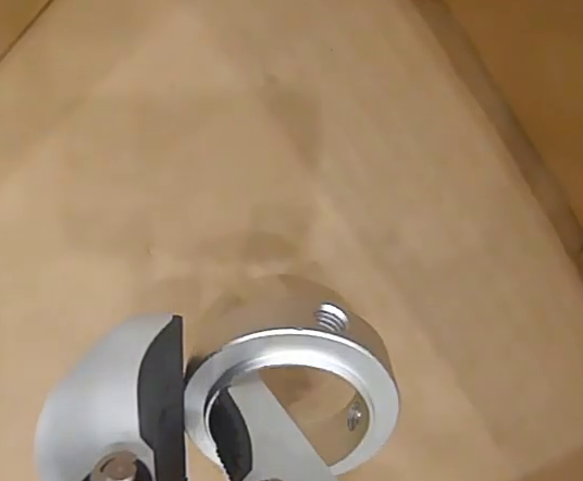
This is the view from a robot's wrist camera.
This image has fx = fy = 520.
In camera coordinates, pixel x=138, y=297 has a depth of 14.5 centimetres.
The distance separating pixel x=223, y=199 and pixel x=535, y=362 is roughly 9.5 centimetres.
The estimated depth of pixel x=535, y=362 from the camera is 14.9 centimetres.
